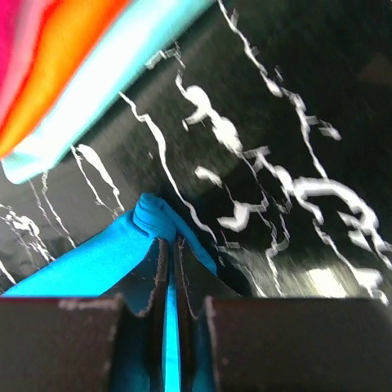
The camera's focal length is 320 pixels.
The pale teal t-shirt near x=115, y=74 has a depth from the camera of 0.114 meters.
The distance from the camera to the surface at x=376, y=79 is 0.090 meters.
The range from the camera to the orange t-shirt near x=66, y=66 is 0.103 meters.
